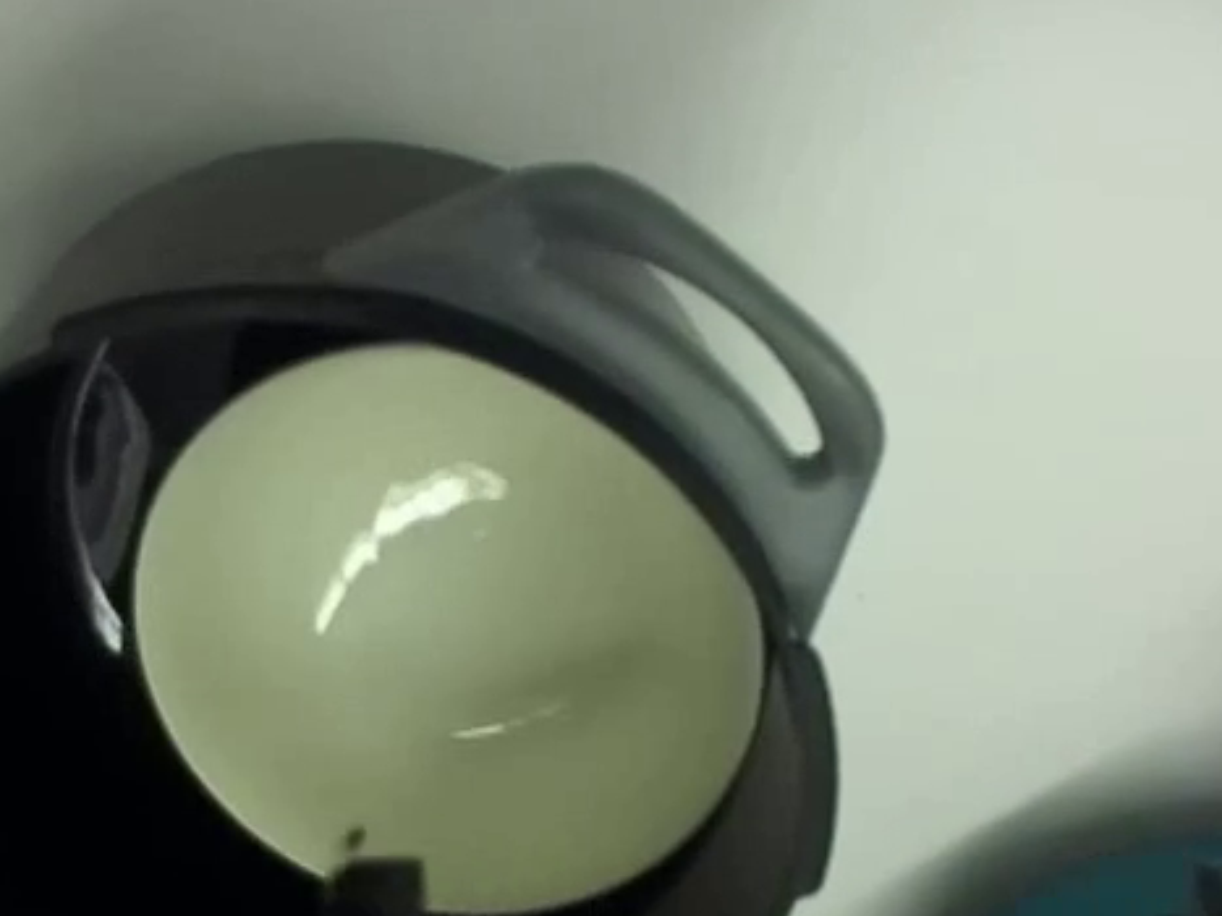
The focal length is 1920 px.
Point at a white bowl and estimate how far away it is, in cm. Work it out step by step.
Pixel: (446, 600)
Endpoints: (184, 451), (696, 827)
Size in the image = sqrt((696 - 184)^2 + (827 - 451)^2) = 635 px
Actual size: about 8.4 cm
Distance = focal length * actual size / size in the image = 1920 * 8.4 / 635 = 25.4 cm
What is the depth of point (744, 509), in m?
0.194
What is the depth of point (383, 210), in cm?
21.5
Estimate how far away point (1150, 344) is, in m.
0.278
